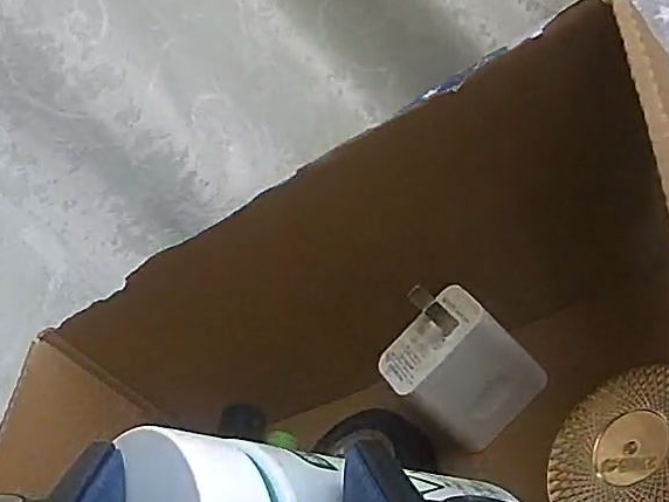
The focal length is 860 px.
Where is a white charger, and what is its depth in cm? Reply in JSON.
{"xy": [471, 378], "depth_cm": 29.5}
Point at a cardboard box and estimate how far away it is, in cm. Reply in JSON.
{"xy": [569, 183], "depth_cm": 29.4}
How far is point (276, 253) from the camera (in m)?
0.331
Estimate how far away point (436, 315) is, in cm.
30.2
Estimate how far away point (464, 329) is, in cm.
29.1
